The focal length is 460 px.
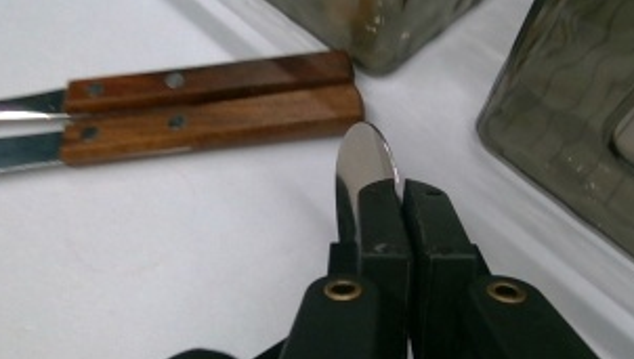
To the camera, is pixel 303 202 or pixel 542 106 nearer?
pixel 542 106

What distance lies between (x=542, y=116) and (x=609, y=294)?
0.058 meters

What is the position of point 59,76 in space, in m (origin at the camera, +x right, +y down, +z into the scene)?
(-0.093, -0.038, 0.174)

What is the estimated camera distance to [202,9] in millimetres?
189

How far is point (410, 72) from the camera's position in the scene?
173 mm

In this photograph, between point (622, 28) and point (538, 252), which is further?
point (538, 252)

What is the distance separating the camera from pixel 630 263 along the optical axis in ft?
0.440

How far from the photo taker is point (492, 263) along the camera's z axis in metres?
0.135

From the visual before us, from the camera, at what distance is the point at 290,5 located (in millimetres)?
178

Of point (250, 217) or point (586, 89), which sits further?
point (250, 217)

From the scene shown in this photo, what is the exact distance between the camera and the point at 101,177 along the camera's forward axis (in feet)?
0.498

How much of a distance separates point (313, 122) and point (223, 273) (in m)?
0.055

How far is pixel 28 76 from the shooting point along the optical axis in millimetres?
174

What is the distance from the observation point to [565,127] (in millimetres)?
122

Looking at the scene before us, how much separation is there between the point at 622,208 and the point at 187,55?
0.156 meters

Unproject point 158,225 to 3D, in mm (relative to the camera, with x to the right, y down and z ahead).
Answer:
(-48, 14, 143)
